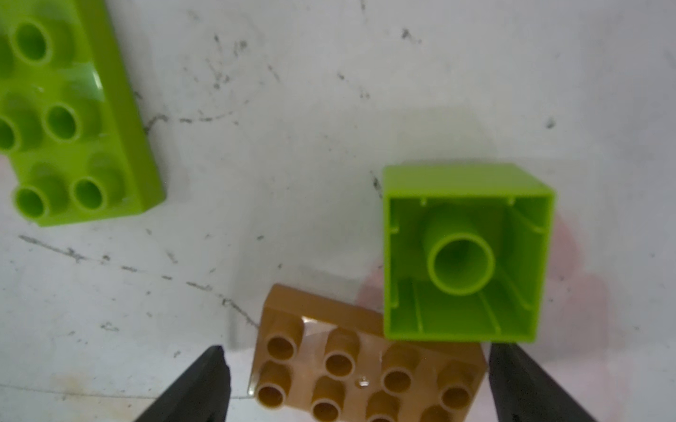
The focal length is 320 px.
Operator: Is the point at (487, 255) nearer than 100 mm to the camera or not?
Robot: yes
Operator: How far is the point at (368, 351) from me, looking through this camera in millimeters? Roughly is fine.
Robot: about 93 mm
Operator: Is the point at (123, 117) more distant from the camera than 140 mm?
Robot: no
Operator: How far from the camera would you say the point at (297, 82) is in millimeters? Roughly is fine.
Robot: about 77 mm
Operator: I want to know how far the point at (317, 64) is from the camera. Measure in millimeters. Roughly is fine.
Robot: about 75 mm
